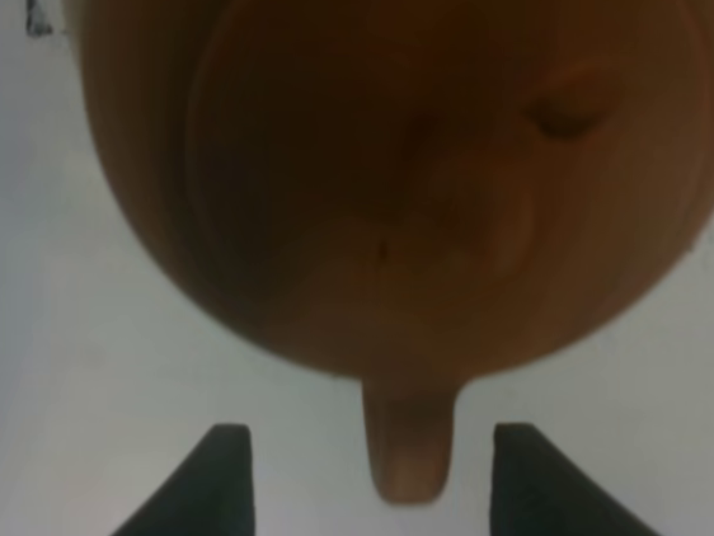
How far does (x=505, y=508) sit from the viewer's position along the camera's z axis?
11.4cm

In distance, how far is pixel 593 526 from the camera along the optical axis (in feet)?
0.292

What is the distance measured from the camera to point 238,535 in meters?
0.110

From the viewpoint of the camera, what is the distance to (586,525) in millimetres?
89

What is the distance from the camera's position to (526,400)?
250mm

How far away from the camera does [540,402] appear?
25.0 centimetres

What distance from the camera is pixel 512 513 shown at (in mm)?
110

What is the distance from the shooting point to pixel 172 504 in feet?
0.313

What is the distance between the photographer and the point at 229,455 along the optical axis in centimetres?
10.9
